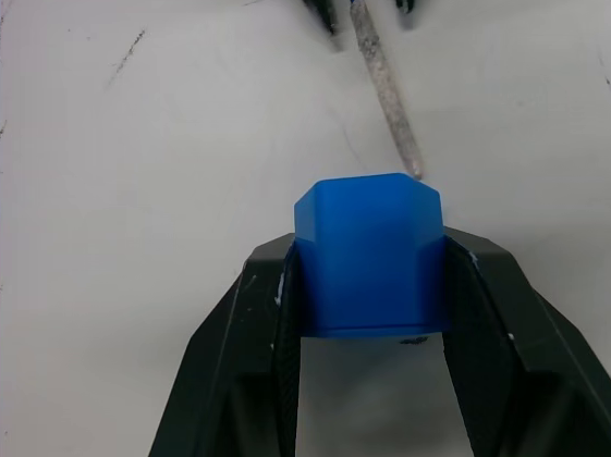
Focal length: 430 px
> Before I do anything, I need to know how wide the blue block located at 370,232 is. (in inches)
1
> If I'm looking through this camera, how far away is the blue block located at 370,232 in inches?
3
